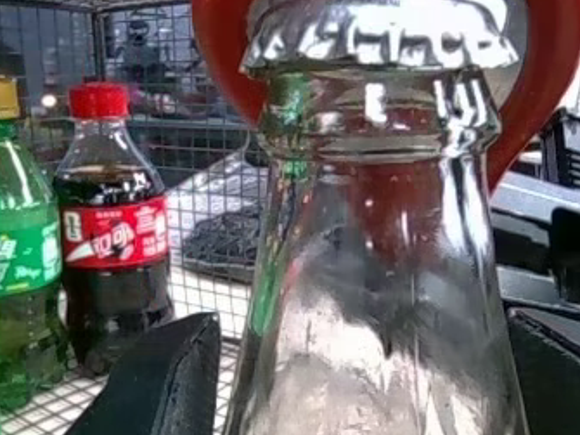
Q: What distance is the spot at (534,71) from the camera at?
A: Roughly 8.8 centimetres
Q: Depth of the metal crown cap seen at (385,25) from the viewer?
A: Roughly 7.5 centimetres
Q: What's the z-distance of the spot at (109,153) from the camera?
A: Roughly 38.3 centimetres
Q: Find the depth of the spot at (539,246).
A: Roughly 15.0 centimetres
